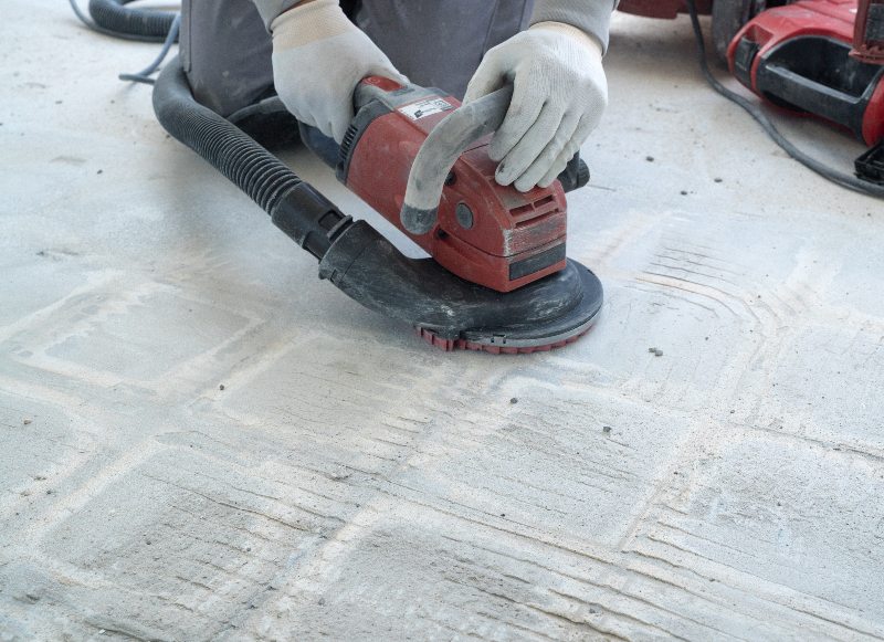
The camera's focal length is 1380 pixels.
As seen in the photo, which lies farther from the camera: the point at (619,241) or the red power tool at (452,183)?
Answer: The point at (619,241)
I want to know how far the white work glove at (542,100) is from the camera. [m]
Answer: 1.388 m
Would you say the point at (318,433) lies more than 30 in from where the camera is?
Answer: Yep
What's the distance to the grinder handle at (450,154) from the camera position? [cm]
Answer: 134.9 cm
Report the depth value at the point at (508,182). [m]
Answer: 1.402 m
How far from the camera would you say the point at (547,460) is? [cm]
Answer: 133.2 cm
